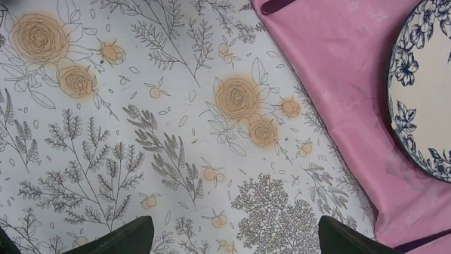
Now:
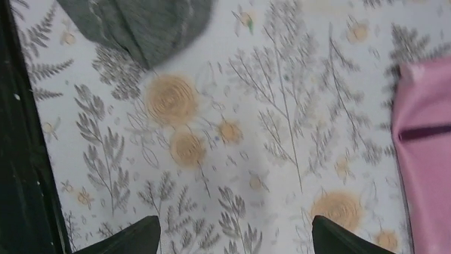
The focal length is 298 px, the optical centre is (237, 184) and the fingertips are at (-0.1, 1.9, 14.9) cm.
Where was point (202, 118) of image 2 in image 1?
[79, 46]
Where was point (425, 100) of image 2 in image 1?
out of view
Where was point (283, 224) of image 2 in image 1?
[196, 122]
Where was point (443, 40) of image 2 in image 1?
out of view
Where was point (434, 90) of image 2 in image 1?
out of view
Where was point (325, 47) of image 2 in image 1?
out of view
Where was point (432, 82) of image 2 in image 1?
out of view
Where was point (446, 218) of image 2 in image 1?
[326, 68]
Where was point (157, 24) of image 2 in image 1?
out of view
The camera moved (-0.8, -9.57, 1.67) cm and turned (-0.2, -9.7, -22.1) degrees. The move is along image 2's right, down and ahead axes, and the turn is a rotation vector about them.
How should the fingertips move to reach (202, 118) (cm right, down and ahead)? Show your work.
In image 1: (79, 46)
Lens distortion: small
Corrected for the turn = (79, 46) rotated by (0.2, 9.7, 22.1) degrees = (196, 15)
Shift in y = 15 - 118 = -103 px
Pixels from centre = 15 - 184 = -169 px
Depth = (focal length × move down - pixels from centre × move ahead) / shift = (298 × (-9.57) - (-169) × 1.67) / (-103) = (-2851.86 - (-282.23)) / (-103) = -2569.63 / (-103) = 24.9 cm
Right of the camera = (x - centre x) × depth / focal length = (202 - 237) × 24.9 / 298 = -2.9 cm
Down from the camera = (y - centre y) × depth / focal length = (118 - 184) × 24.9 / 298 = -5.5 cm
Offset = (right, down, depth) - fingertips = (-2.9, -5.5, 24.9) - (-0.1, 1.9, 14.9) = (-2.8, -7.4, 10.0) cm
Would closing now pinch that exact spot? no
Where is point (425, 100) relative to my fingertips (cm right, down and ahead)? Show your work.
In image 1: out of view, so can't triangulate
Depth ≈ 23.9 cm
Right of the camera ≈ 15.3 cm
Down from the camera ≈ -6.8 cm
Offset = (right, down, depth) - fingertips = (15.3, -6.8, 23.9) - (-0.1, 1.9, 14.9) = (15.4, -8.7, 9.0) cm
Would closing now pinch that exact spot? no
